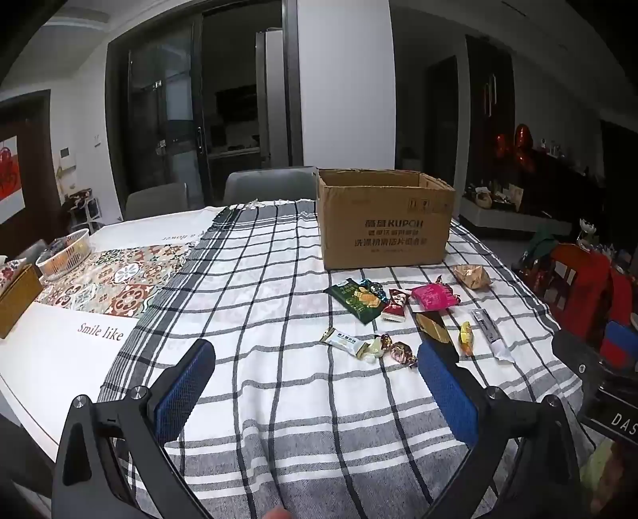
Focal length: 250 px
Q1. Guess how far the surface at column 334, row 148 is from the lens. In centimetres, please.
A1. 140 centimetres

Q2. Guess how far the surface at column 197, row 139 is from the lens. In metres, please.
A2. 1.40 metres

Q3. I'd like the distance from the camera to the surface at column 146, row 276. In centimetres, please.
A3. 44 centimetres

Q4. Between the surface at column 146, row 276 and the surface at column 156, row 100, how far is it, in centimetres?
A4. 171 centimetres

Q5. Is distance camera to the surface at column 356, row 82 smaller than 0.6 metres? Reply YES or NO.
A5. NO

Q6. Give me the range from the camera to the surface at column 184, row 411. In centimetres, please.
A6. 7 centimetres

